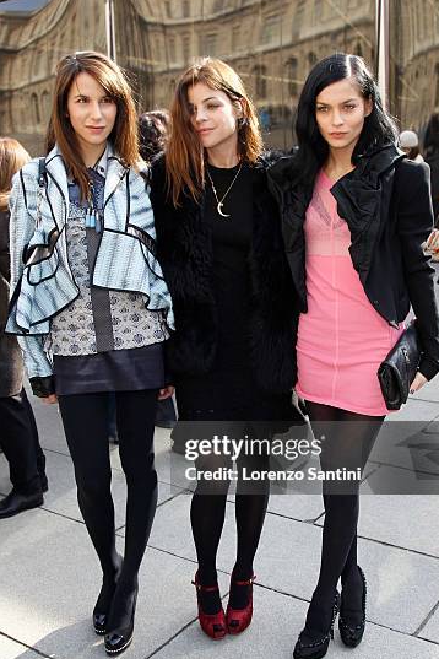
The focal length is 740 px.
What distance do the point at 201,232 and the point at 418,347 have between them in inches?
30.3

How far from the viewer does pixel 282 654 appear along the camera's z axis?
2425mm

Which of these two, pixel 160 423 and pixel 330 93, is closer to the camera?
pixel 330 93

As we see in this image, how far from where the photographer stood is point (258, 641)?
2494 millimetres

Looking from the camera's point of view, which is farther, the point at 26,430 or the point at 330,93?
the point at 26,430

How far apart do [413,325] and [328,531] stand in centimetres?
71

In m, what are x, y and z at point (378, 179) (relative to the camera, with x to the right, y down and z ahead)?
(0.46, -0.44, 2.15)

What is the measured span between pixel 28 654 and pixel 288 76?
1107 cm

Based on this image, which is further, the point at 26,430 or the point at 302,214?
the point at 26,430

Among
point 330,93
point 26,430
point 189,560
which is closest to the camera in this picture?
point 330,93

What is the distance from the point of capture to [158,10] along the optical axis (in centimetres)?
1263

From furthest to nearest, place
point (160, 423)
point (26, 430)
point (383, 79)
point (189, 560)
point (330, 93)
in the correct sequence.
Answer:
point (383, 79)
point (160, 423)
point (26, 430)
point (189, 560)
point (330, 93)

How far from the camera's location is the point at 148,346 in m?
2.39

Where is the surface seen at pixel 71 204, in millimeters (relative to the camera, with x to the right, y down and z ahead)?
(-467, -395, 2335)

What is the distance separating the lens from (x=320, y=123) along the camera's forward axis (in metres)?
2.18

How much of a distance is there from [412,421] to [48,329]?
9.49 ft

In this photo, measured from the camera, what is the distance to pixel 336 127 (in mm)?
2135

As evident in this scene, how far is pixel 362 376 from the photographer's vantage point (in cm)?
226

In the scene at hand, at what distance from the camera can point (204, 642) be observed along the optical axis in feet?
8.23

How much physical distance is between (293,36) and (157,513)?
33.4 feet

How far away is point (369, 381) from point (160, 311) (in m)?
0.70

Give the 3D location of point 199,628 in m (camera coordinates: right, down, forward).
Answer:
(-0.07, 1.05, 2.58)

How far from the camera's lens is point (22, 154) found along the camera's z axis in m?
3.53
